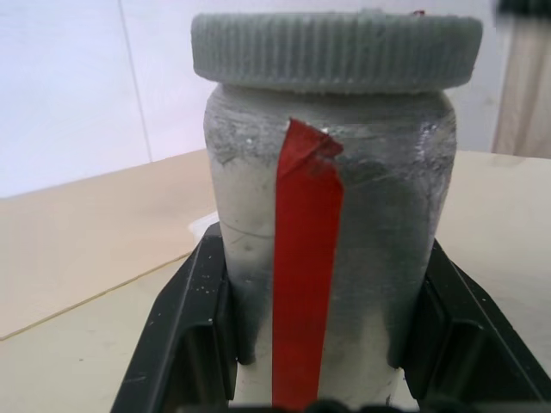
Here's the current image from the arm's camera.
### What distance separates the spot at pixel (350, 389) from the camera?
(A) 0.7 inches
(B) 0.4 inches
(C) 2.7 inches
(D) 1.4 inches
C

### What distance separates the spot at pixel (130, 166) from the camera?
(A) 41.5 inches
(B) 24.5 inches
B

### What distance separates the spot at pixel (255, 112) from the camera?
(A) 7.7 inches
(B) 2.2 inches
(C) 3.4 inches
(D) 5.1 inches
B

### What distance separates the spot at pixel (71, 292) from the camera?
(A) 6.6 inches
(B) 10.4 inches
B

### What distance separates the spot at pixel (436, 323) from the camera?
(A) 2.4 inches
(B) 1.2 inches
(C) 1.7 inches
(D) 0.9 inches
A

